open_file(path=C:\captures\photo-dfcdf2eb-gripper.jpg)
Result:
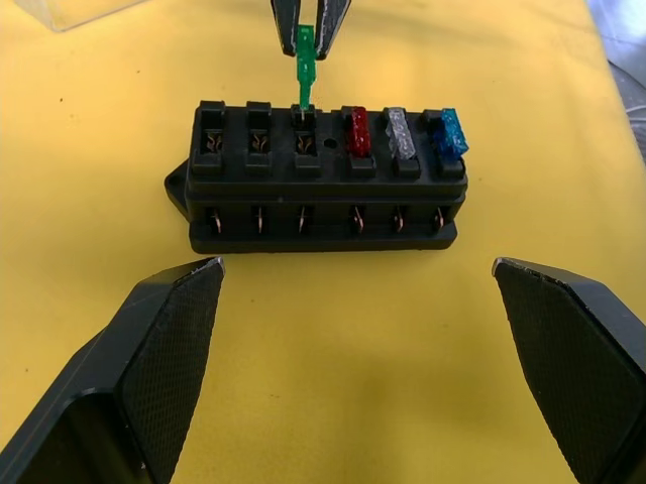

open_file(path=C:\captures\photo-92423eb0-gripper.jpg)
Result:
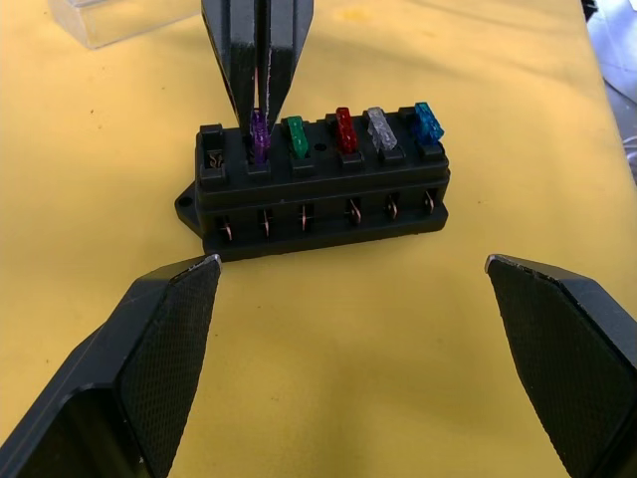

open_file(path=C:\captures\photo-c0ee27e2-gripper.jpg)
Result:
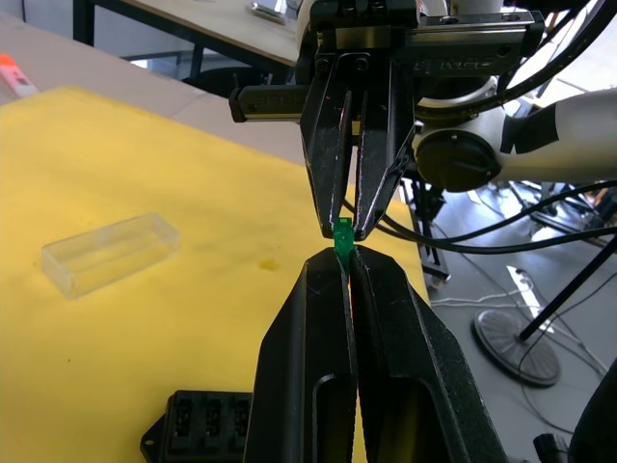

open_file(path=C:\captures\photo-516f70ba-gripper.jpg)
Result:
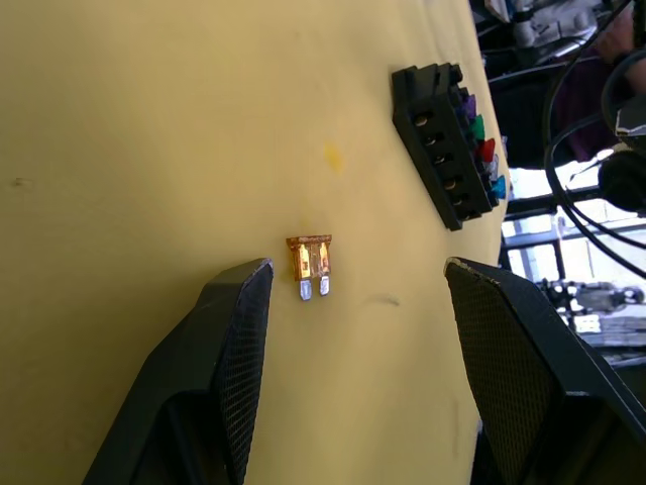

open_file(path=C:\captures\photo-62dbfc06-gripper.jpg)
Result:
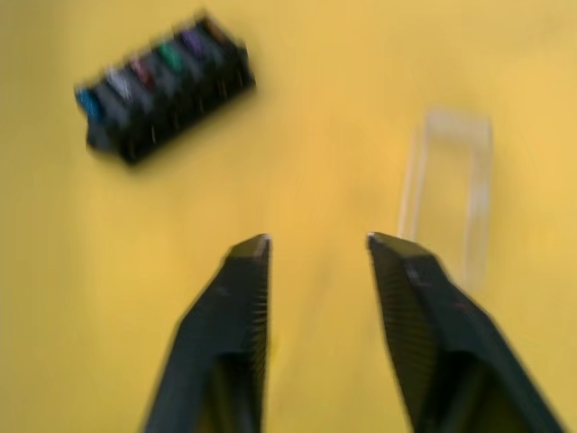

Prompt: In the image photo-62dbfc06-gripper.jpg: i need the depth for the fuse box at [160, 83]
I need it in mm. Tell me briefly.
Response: About 185 millimeters from the camera.

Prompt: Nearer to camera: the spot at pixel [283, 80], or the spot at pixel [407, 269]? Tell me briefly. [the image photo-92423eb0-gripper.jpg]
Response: It's the spot at pixel [283, 80].

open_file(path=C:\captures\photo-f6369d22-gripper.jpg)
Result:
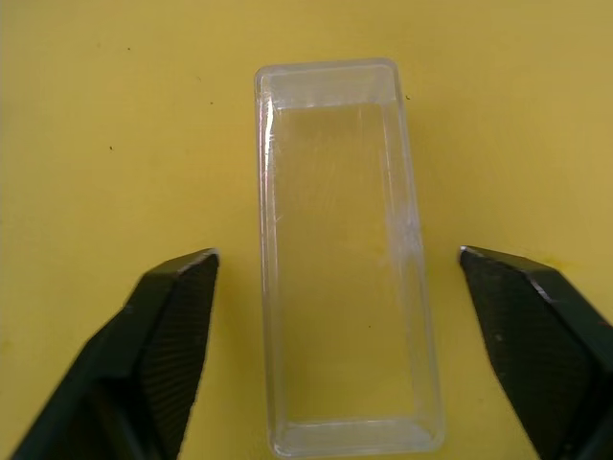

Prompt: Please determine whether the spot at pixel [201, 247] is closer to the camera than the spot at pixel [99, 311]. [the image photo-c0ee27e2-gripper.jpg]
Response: nope

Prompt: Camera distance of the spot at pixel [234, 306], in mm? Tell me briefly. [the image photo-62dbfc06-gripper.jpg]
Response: Around 65 millimeters.

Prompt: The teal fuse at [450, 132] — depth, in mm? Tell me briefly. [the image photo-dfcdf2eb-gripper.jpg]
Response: That's 134 millimeters.

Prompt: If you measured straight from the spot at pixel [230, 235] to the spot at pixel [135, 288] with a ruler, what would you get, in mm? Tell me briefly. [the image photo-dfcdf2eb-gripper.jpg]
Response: ~61 millimeters

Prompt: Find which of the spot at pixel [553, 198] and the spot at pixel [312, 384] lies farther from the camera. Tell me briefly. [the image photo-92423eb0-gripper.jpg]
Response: The spot at pixel [553, 198] is further away.

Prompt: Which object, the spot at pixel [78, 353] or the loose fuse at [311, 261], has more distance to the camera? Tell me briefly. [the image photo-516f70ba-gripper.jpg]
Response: That's the loose fuse at [311, 261].

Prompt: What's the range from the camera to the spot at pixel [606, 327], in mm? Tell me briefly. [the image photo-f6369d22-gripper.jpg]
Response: Roughly 62 millimeters from the viewpoint.

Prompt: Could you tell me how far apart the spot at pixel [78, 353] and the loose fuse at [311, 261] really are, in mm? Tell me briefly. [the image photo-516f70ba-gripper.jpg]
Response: Looks like 64 millimeters.

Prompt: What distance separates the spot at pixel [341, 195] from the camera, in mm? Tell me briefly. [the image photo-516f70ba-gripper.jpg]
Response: 139 millimeters.

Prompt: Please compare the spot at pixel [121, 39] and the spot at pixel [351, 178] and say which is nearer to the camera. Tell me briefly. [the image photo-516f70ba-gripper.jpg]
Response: It's the spot at pixel [121, 39].

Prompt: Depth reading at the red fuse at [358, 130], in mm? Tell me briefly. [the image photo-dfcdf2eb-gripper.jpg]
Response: Roughly 131 millimeters.

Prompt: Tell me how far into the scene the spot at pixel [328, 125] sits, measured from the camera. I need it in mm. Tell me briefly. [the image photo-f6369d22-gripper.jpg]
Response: 106 millimeters, roughly.

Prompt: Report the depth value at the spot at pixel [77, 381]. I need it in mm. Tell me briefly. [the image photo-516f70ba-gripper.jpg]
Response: About 62 millimeters.

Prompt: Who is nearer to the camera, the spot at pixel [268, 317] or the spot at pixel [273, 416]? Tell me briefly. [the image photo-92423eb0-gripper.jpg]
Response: The spot at pixel [273, 416] is closer to the camera.

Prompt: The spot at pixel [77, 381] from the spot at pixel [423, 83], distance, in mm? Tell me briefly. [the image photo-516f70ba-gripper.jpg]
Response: The distance is about 201 millimeters.

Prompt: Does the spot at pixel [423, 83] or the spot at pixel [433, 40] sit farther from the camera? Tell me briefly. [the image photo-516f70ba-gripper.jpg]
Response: The spot at pixel [433, 40] is deeper.

